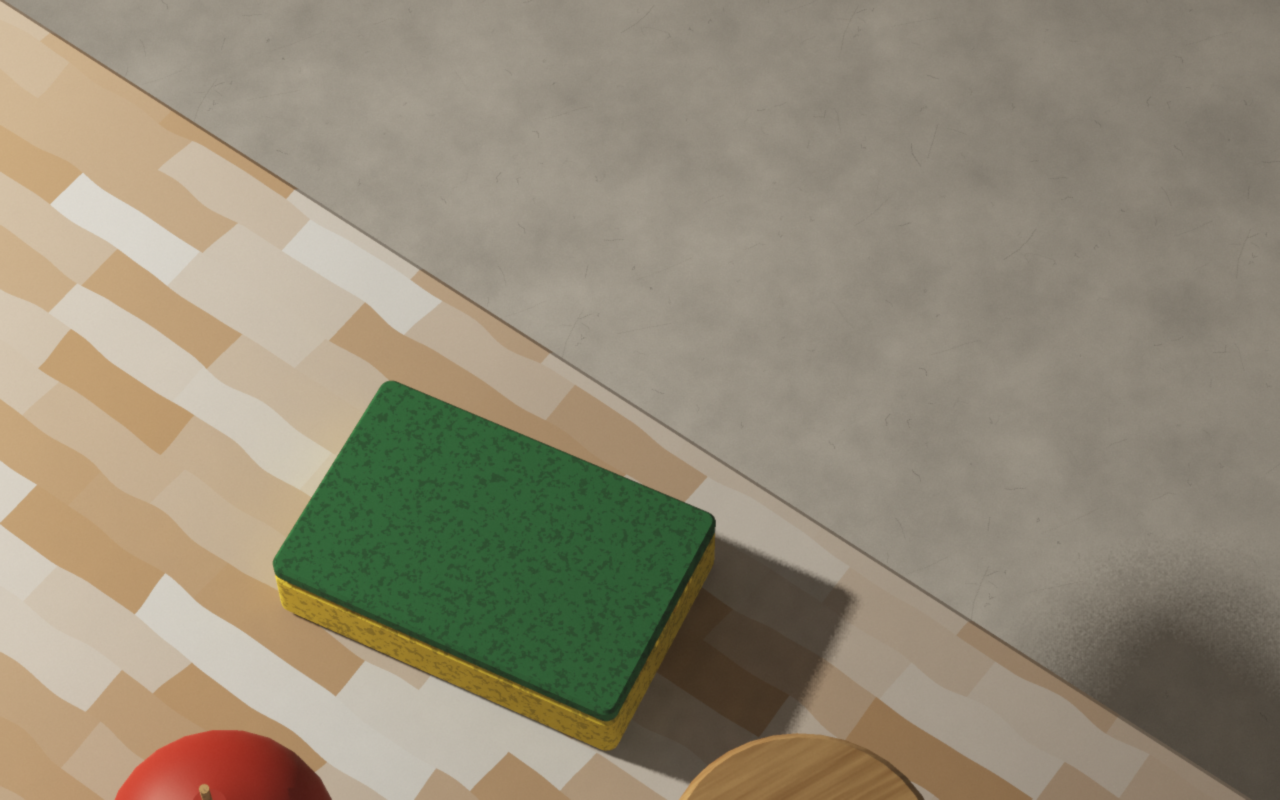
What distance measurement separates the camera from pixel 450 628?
806 millimetres

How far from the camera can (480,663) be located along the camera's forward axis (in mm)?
803

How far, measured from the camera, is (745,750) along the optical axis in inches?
26.36

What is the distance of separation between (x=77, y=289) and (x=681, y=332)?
874mm

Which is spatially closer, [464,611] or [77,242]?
[464,611]

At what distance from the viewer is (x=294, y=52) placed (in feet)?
6.088

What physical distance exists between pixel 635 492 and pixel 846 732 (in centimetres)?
8.9

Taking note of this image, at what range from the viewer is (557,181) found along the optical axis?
71.02 inches

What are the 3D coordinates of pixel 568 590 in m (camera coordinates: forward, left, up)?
(0.812, 0.020, -0.053)

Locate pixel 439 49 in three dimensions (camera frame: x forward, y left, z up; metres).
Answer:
(1.857, 0.127, 0.222)

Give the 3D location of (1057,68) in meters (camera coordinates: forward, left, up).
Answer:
(1.849, -0.263, 0.209)

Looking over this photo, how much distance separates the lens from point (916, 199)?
179.7 centimetres

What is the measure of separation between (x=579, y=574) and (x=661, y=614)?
1.02 inches

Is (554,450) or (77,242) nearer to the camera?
(554,450)

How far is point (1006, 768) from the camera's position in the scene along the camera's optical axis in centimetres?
81.3

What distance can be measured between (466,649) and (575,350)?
3.091 ft

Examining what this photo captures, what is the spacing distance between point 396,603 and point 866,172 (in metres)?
1.037

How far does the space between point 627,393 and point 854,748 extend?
1.060m

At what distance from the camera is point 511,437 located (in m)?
0.838

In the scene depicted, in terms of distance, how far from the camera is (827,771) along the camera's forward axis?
667 mm
